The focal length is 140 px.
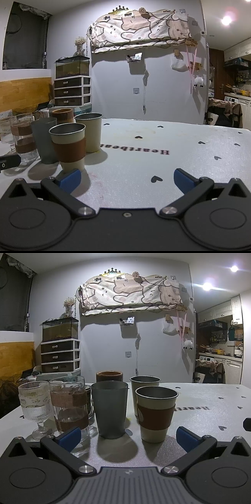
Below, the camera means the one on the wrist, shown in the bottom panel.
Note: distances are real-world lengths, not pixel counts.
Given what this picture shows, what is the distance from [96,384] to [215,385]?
714 millimetres

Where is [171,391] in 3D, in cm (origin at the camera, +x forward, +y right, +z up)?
(28.4, 9.5, -2.5)

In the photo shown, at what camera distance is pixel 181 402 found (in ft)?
1.599

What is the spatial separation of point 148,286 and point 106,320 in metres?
0.534

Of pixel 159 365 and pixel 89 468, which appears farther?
pixel 159 365

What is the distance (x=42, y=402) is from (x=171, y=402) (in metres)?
0.249

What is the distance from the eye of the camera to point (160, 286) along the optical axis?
1.164 metres

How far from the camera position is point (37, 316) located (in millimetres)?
1258

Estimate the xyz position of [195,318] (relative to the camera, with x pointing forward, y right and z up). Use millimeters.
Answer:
(1235, 684, 617)

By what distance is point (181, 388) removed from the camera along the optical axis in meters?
0.654

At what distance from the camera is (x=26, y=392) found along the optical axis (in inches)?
9.33

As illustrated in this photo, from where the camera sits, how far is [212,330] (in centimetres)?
294.0

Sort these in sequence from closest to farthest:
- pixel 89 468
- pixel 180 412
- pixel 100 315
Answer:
pixel 89 468 → pixel 180 412 → pixel 100 315

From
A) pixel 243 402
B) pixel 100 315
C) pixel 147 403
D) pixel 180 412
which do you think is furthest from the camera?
pixel 100 315

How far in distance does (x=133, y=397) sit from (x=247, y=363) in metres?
2.078

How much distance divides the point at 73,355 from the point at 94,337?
30.0cm

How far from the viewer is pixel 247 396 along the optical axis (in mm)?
522

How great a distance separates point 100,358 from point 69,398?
3.722ft

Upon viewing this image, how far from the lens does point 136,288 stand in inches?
46.37

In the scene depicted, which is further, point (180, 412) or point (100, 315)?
point (100, 315)

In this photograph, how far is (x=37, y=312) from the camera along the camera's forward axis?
125.0 centimetres

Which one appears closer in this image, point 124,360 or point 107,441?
point 107,441

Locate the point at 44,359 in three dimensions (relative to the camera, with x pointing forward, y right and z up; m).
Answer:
(1.131, -0.720, 0.183)
